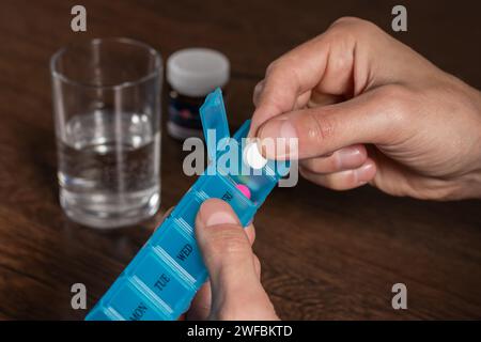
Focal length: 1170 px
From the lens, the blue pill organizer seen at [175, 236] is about 54 cm away.
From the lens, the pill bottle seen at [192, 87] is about 72 cm away.
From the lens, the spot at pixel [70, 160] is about 66 cm away.
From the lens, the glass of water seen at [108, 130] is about 68 cm away.
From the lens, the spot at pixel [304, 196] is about 69 cm away.
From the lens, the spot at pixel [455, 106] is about 63 cm away.
